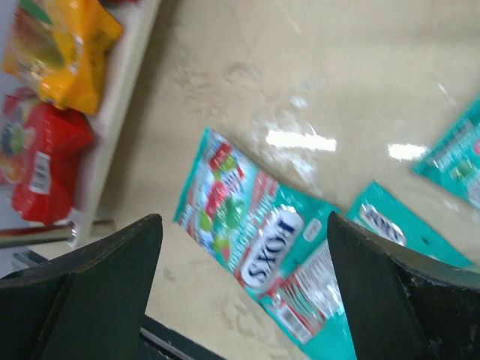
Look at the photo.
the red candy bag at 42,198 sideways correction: 24.7 centimetres to the left
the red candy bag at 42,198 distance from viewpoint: 35.5 centimetres
